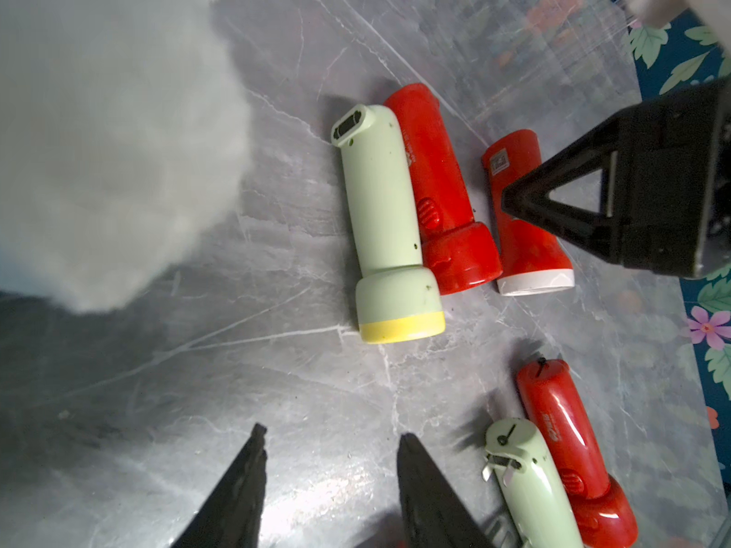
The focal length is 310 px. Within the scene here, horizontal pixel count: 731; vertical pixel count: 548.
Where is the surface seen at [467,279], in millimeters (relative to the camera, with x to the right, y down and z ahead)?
(56, 3, 177)

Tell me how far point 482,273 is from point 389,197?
6.8 centimetres

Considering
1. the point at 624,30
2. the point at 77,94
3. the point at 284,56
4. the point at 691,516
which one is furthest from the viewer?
the point at 624,30

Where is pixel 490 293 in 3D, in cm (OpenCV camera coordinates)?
(9.7, 1.4, 25.2)

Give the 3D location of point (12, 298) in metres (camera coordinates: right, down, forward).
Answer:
(-0.130, 0.008, 0.101)

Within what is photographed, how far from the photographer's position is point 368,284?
0.525ft

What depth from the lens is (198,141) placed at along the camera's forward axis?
145 millimetres

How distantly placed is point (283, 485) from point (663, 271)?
0.194m

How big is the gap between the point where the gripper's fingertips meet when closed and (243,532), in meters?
0.032

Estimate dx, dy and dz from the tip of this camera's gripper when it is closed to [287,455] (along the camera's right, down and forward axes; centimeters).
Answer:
(-3.1, 3.4, 5.4)

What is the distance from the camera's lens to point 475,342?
0.234 meters

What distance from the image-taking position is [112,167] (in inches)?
4.87

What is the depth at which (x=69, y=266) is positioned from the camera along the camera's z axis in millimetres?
111

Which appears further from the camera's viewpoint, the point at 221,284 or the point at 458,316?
the point at 458,316

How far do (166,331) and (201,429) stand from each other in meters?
0.043

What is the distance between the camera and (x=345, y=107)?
198 millimetres

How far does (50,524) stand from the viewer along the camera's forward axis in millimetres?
99

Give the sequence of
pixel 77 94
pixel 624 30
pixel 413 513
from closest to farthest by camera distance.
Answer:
pixel 413 513 → pixel 77 94 → pixel 624 30

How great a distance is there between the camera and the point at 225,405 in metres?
0.136

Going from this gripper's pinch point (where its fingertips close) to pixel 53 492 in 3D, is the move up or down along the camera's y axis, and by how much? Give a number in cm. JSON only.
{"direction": "down", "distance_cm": 2.3}

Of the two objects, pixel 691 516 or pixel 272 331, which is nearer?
pixel 272 331

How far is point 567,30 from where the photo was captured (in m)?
0.405

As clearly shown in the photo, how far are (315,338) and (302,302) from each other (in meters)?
0.020

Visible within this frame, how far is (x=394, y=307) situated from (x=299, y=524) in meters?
0.110

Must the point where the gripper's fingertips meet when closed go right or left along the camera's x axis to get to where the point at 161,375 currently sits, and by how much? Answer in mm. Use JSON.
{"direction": "left", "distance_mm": 79}

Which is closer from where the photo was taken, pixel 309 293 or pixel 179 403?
pixel 179 403
